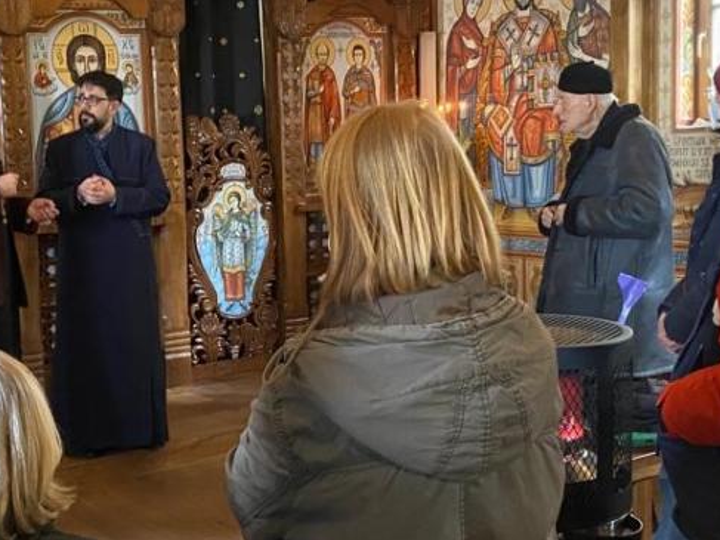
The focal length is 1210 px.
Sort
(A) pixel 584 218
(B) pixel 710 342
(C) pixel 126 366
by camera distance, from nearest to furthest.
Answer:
(B) pixel 710 342 < (A) pixel 584 218 < (C) pixel 126 366

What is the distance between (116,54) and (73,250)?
69.1 inches

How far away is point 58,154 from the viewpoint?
5.58m

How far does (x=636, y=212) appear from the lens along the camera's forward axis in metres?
4.01

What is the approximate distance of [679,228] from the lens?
6.71 m

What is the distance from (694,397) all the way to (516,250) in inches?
218

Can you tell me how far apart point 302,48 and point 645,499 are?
15.4ft

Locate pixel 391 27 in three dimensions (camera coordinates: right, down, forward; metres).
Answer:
(0.20, -1.59, 8.00)

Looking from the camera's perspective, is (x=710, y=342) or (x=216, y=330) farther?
(x=216, y=330)

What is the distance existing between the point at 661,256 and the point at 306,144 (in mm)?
3848

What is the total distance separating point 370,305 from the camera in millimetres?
1669

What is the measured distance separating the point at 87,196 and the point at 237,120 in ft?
7.03

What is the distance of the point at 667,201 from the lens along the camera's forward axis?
408 centimetres

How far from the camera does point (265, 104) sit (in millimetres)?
7508

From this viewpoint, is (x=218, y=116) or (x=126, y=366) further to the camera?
(x=218, y=116)

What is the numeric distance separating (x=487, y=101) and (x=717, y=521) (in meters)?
5.76

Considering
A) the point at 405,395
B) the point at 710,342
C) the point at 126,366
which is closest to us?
the point at 405,395

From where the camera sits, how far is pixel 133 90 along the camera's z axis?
22.8ft

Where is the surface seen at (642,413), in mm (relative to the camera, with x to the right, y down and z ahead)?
(685, 351, 3035)

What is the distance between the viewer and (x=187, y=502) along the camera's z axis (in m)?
4.90

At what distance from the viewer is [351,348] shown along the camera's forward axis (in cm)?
163

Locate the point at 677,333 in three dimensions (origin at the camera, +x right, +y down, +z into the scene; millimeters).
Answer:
(769, 155, 3034)

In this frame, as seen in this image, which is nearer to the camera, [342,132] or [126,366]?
[342,132]
